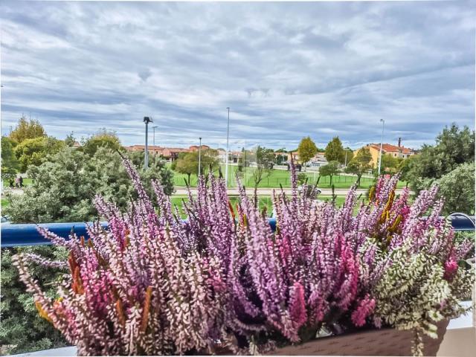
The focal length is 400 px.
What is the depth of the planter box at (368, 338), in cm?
66.7
